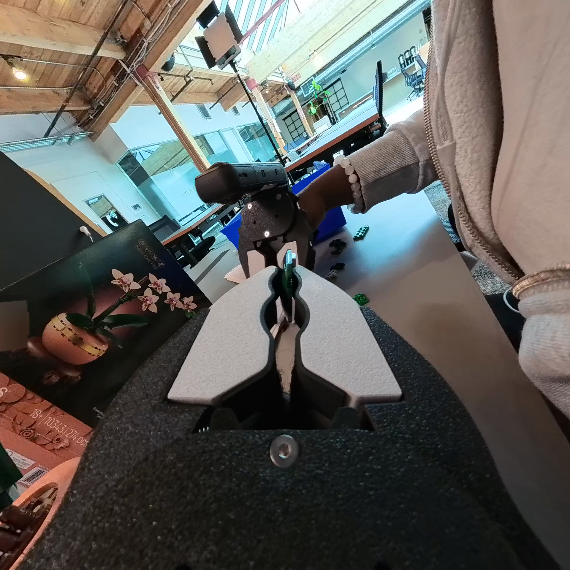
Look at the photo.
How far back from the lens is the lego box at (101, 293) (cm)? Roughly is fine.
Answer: Roughly 30 cm
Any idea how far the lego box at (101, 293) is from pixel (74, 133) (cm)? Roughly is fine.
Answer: Roughly 582 cm
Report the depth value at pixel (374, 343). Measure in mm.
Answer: Roughly 79 mm
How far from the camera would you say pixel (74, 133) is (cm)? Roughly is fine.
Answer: Roughly 417 cm
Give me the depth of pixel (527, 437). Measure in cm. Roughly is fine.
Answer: Roughly 11 cm
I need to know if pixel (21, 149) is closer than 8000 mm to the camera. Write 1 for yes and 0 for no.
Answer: 1
